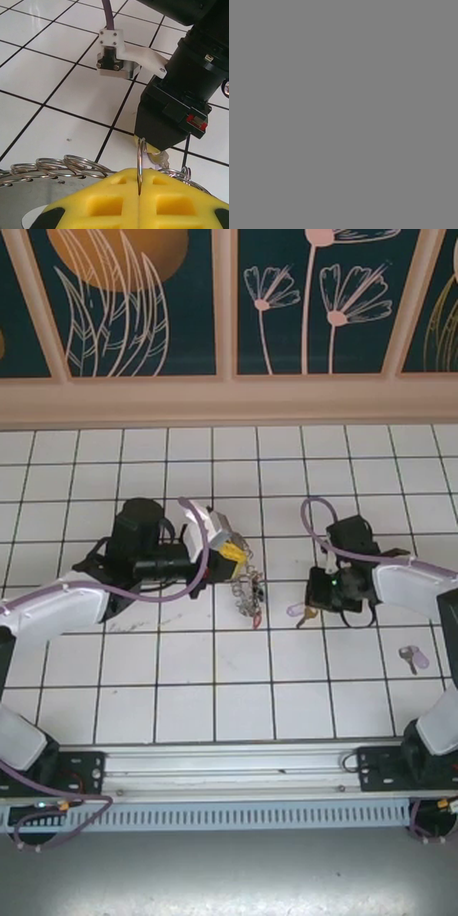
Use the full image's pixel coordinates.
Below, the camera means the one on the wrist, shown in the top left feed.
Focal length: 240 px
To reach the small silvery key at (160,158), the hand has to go right.
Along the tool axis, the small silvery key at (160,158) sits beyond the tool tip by 0.154 metres.
